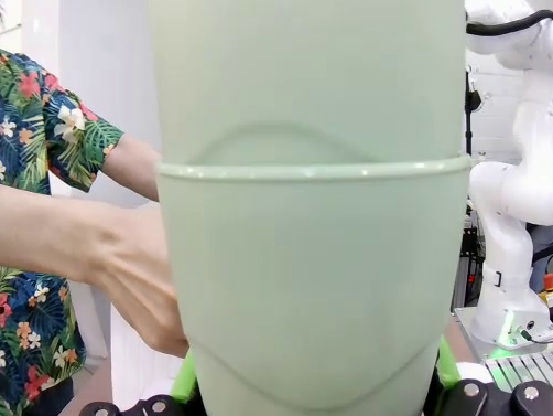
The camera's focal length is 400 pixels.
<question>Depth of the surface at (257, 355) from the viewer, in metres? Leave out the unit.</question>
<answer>0.077</answer>
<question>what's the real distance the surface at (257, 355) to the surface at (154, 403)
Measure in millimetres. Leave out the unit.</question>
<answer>40</answer>
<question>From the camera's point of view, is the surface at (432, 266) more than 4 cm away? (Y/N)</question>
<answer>Y</answer>
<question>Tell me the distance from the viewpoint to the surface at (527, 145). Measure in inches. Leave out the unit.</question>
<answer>27.0</answer>
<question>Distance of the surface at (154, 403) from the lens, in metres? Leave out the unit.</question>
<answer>0.095</answer>
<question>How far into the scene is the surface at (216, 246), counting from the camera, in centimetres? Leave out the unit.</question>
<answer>7.3</answer>
